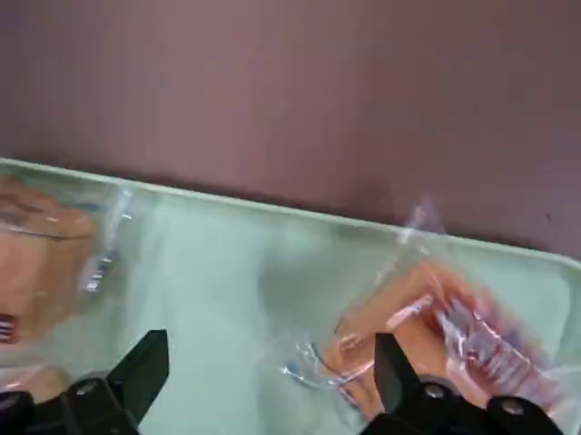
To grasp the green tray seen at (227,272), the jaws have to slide left.
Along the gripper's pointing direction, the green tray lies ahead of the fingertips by 0.048 metres.
